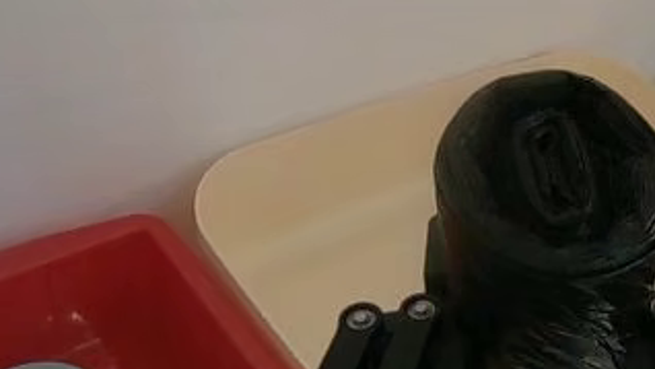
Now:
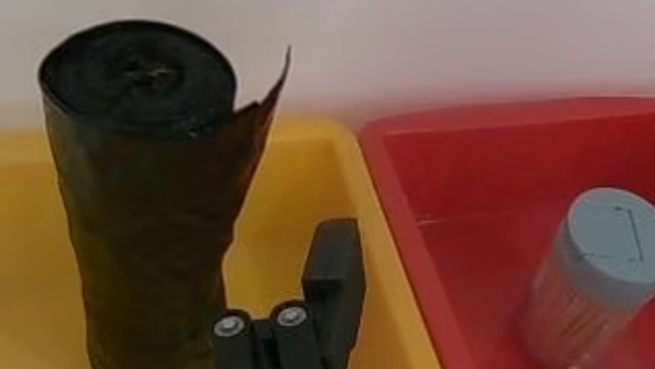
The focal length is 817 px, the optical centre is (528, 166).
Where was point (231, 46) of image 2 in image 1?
out of view
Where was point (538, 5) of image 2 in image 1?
out of view
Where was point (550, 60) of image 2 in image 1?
out of view
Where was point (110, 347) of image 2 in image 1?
out of view
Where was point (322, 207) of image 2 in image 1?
out of view
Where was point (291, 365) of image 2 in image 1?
on the gripper
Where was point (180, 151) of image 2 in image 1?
out of view
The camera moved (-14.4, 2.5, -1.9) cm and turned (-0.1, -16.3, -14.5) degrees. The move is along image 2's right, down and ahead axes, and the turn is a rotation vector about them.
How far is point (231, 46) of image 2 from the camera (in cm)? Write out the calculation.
In image 1: out of view, so can't triangulate
Estimated depth ≈ 33.0 cm
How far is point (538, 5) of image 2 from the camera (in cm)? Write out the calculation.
In image 1: out of view, so can't triangulate
Estimated depth ≈ 37.9 cm
